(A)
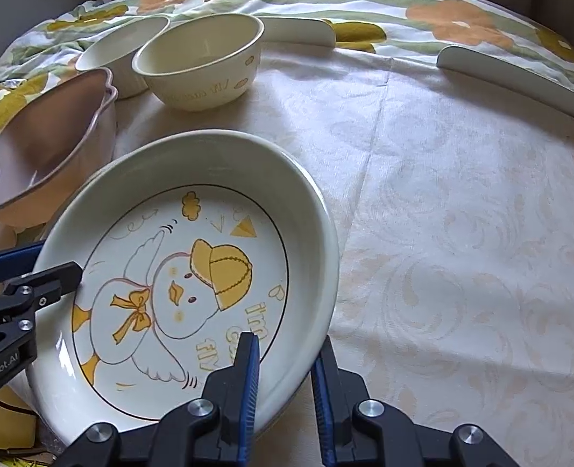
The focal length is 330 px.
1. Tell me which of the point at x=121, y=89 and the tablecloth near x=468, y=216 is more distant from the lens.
The point at x=121, y=89.
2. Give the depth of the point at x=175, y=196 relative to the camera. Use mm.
183 mm from the camera.
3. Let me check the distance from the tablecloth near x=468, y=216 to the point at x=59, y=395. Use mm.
Just about 258 mm.
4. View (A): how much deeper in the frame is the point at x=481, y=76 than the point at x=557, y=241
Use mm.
Around 74 mm, I think.
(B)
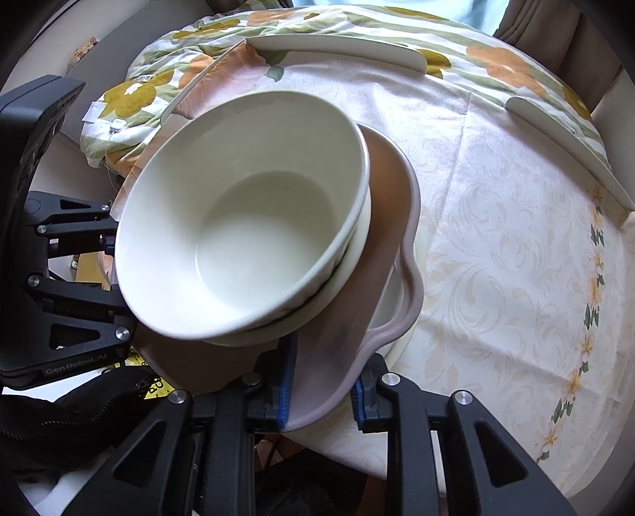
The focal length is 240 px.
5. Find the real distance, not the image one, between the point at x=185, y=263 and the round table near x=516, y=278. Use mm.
About 231 mm.
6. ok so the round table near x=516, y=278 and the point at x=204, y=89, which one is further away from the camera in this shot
The more distant is the point at x=204, y=89.
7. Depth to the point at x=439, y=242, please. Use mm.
The point at x=439, y=242 sits about 163 mm away.
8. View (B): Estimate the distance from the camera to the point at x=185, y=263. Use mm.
That's 118 mm.
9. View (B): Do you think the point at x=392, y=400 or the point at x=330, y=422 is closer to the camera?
The point at x=392, y=400.
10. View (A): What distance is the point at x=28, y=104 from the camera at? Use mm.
That's 238 mm.
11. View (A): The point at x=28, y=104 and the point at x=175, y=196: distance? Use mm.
Somewhere around 230 mm.
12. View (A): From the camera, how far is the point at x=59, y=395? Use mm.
Looks like 120 mm.
